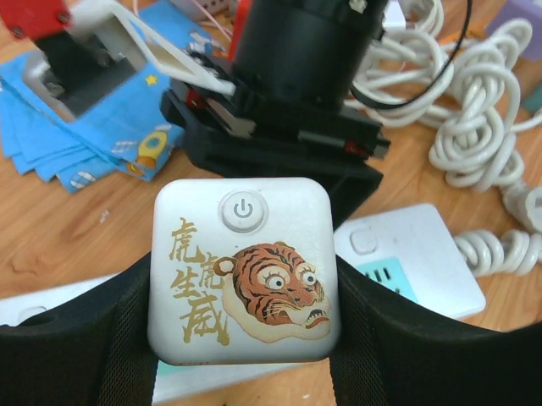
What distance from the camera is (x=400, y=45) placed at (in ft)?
0.96

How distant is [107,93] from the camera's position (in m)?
0.13

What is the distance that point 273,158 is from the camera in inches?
6.04

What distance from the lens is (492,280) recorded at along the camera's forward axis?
0.880 feet

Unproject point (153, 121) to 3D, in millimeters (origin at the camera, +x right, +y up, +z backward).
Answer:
(-96, 67, -294)

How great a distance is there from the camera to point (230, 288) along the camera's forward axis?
0.11m

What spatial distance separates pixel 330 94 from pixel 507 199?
209 millimetres

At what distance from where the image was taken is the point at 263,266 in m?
0.11

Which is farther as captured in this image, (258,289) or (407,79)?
(407,79)

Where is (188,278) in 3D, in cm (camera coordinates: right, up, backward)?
(-2.4, -2.2, -10.6)

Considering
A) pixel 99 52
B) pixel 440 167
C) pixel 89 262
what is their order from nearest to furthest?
pixel 99 52, pixel 89 262, pixel 440 167

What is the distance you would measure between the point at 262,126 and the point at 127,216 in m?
0.17

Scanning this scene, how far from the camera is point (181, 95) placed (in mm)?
161

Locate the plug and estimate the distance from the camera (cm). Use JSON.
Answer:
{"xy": [536, 208], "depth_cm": 26.8}

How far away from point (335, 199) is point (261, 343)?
0.11 m

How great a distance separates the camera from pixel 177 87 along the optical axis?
16.4 centimetres

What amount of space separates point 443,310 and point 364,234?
6.4cm

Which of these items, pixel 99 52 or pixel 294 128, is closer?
pixel 99 52
